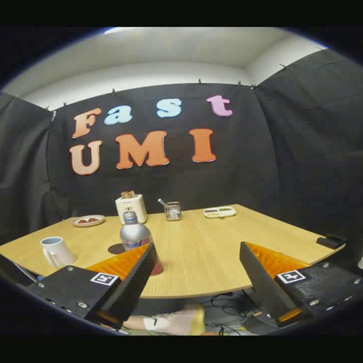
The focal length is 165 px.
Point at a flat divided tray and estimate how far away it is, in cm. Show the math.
Location: (220, 212)
Edges: (203, 213), (236, 210)
Apparent size = √((236 − 203)² + (213 − 210)²) = 33 px
True size ≈ 16.3 cm
Depth = focal length × true size ÷ apparent size = 165 × 16.3 ÷ 33 = 81.5 cm
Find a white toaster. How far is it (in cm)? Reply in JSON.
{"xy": [131, 206], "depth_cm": 72.1}
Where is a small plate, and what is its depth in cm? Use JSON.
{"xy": [88, 220], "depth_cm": 78.8}
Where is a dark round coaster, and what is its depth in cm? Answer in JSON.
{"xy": [115, 248], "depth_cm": 47.1}
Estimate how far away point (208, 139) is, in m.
1.04
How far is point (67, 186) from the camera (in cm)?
92.5
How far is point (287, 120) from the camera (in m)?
0.88
